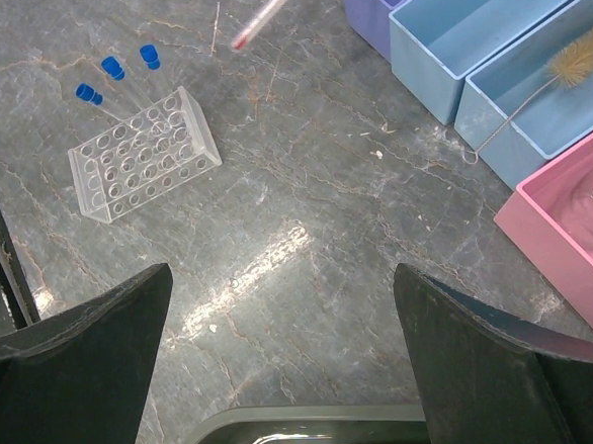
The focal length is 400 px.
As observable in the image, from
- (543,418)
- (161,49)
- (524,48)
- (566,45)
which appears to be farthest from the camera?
(161,49)

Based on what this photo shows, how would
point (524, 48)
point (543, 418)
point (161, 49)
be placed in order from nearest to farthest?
point (543, 418) → point (524, 48) → point (161, 49)

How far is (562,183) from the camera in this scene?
0.954 feet

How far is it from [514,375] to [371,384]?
23.8 centimetres

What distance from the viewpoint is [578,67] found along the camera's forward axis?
0.875 feet

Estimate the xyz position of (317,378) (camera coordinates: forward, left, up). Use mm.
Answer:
(302, -16, -120)

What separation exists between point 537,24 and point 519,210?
12.2cm

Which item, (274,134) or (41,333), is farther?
(274,134)

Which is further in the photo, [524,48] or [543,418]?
[524,48]

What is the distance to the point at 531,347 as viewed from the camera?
0.073 meters

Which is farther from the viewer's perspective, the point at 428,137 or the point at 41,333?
the point at 428,137

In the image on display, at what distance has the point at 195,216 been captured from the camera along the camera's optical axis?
364mm

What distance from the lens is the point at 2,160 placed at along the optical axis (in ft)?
1.467

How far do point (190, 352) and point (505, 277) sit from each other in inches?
10.02

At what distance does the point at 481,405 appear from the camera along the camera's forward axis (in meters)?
0.086

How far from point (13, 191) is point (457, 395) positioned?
493mm

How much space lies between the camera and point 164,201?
377 millimetres

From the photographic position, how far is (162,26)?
43.8 centimetres

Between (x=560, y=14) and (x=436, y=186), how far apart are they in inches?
5.31

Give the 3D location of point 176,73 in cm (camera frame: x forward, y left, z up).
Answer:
(41.5, 12.7, 15.8)

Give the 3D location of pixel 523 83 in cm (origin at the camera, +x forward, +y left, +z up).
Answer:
(31.5, -18.0, 11.0)

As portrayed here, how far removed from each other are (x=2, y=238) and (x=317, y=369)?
0.370m

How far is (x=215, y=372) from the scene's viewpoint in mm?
323
